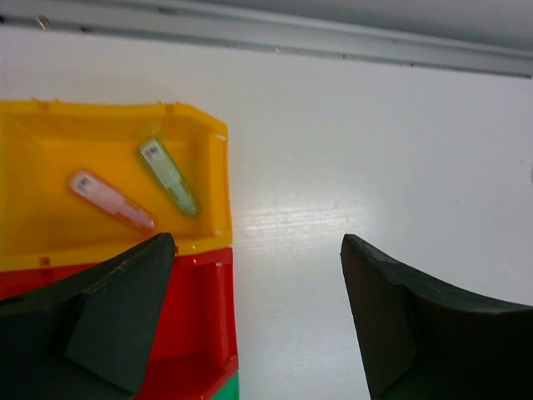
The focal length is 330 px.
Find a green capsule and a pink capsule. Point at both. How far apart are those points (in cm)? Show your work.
Green capsule: at (167, 177), depth ≈ 31.2 cm
Pink capsule: at (111, 199), depth ≈ 29.6 cm
Offset in the image plane ≈ 5.2 cm
Depth offset = 31.2 - 29.6 = 1.6 cm
Total distance = √(offset in the image plane² + depth offset²) = √(5.2² + 1.6²) = 5.4 cm
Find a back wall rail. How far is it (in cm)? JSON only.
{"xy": [334, 47], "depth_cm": 40.6}
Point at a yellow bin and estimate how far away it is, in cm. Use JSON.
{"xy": [51, 242], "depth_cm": 29.3}
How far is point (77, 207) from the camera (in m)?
0.301
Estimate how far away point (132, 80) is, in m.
0.324
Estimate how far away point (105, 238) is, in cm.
30.5
